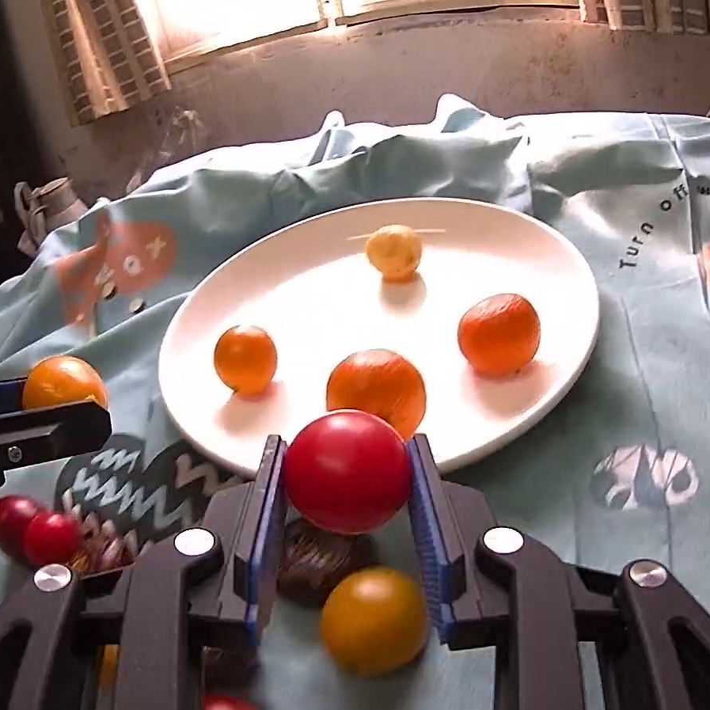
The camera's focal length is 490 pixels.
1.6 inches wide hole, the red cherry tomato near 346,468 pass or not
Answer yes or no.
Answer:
yes
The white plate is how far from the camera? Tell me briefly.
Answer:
Somewhere near 13.8 inches.
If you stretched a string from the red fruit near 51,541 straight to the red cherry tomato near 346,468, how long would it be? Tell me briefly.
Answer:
My estimate is 7.2 inches.
